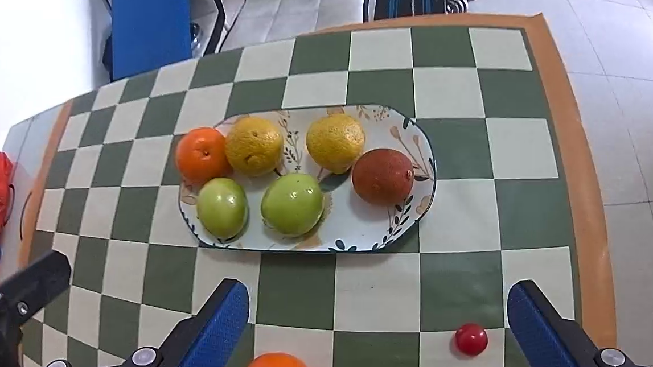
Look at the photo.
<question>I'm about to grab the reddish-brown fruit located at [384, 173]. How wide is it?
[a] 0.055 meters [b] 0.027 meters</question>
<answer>[a]</answer>
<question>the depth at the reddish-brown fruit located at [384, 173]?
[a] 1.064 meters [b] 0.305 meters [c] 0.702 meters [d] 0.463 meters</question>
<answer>[b]</answer>
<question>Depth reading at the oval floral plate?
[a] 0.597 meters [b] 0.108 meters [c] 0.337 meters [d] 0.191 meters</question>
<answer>[c]</answer>
